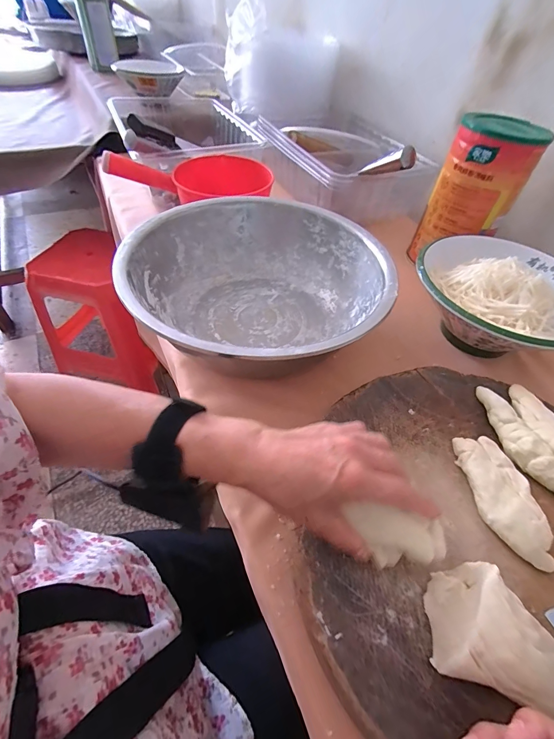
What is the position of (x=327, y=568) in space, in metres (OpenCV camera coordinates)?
(0.040, 0.157, 0.268)

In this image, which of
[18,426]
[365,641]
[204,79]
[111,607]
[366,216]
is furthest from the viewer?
[204,79]

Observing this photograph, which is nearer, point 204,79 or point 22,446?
point 22,446

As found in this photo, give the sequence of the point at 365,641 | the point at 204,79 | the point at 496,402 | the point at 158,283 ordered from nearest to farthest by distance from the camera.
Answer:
the point at 365,641 < the point at 496,402 < the point at 158,283 < the point at 204,79

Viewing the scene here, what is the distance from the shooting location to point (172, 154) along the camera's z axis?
63.0 centimetres

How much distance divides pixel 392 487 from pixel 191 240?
1.517ft

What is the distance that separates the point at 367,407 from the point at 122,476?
3.065 ft

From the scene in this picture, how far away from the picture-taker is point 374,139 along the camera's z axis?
0.79 m

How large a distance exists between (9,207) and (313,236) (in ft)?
7.52

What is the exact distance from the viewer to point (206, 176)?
0.70 m

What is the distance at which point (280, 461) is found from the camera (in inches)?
9.44

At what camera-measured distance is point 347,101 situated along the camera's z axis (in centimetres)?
91.1

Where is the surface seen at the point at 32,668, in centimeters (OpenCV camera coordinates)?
(-15.6, 19.0, 21.6)

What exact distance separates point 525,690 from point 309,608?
137mm

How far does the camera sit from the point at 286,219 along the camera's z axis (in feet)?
1.82

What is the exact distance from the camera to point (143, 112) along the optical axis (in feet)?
2.89

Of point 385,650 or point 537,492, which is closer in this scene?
point 385,650

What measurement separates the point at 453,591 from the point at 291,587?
0.413 ft

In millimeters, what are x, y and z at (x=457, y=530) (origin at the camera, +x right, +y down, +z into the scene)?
(155, 138, 292)

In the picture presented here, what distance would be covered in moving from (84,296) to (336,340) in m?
0.90

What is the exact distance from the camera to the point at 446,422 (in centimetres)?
36.5

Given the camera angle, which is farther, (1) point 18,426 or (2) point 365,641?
(2) point 365,641

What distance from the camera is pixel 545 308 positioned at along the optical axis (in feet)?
1.39
